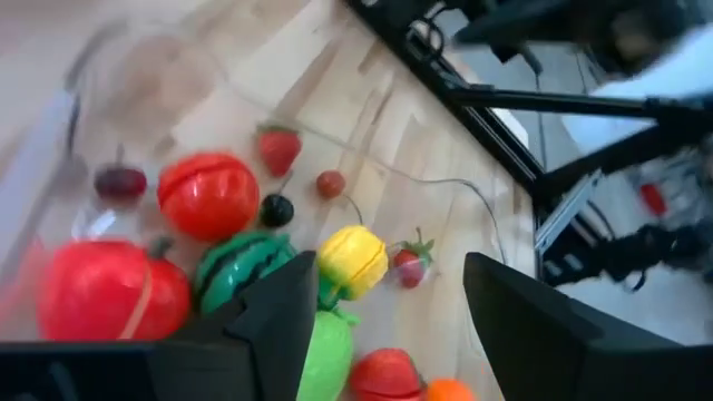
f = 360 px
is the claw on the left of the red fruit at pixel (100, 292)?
No

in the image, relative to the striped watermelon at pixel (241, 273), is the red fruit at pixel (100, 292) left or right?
Left

